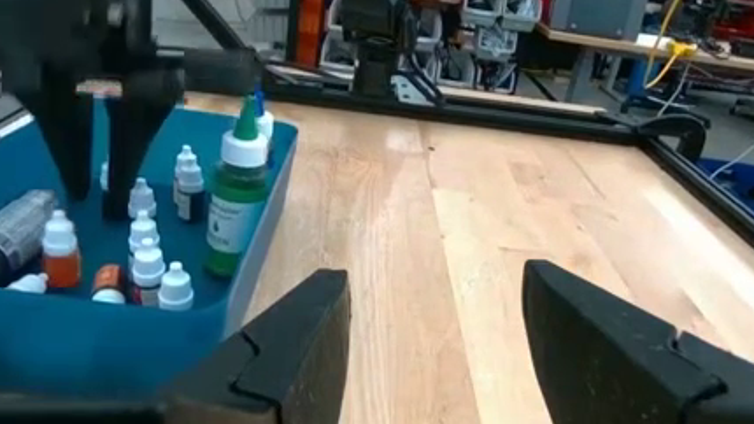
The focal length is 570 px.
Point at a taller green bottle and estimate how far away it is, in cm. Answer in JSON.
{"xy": [242, 188], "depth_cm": 35.0}
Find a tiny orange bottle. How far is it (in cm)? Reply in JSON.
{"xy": [58, 242], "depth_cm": 31.4}
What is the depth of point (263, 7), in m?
2.768
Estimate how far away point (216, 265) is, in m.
0.367
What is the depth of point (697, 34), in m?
2.562
